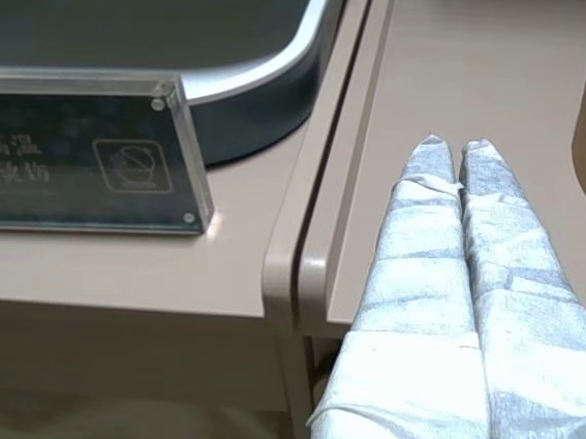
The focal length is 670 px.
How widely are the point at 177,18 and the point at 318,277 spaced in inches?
14.61

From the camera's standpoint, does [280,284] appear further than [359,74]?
No

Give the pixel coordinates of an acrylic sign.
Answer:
[43, 152]

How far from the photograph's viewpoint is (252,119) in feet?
1.479

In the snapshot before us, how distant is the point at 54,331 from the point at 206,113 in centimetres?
15.8

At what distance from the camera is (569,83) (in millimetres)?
493

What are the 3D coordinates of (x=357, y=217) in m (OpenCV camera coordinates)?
(0.040, -0.001, 0.410)

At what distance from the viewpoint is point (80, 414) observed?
1.624ft

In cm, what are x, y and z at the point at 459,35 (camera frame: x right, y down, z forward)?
(14.3, -15.8, 55.7)

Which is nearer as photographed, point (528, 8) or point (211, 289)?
point (211, 289)

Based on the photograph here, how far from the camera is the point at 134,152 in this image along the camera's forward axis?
385 millimetres

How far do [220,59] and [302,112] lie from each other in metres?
0.133

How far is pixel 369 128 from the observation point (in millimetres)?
475

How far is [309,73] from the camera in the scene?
0.473m

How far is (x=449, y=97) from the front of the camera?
1.624 feet

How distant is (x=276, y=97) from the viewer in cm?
45.3

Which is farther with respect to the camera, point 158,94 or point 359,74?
point 359,74

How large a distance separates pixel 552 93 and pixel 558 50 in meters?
0.063
